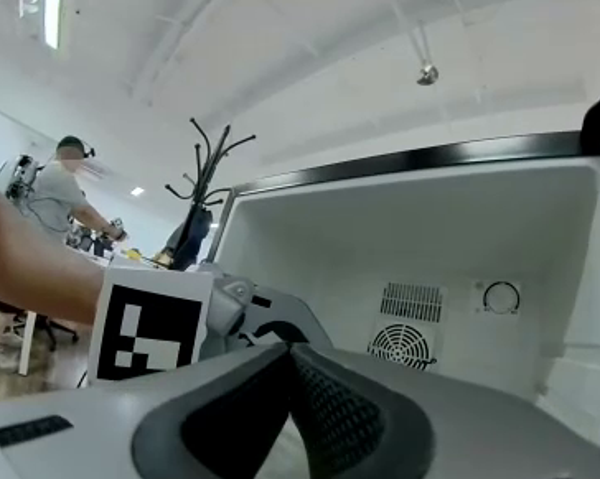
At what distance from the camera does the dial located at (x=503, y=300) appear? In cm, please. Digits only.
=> 27
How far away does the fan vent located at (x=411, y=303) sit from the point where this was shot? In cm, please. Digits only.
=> 35
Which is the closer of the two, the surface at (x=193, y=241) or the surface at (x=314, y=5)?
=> surface at (x=193, y=241)
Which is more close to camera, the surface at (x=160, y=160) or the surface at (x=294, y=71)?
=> surface at (x=294, y=71)
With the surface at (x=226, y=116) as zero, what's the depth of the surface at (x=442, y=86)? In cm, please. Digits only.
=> -145
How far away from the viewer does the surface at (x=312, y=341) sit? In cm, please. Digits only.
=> 20
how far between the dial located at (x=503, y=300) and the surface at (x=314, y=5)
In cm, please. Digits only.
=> 334
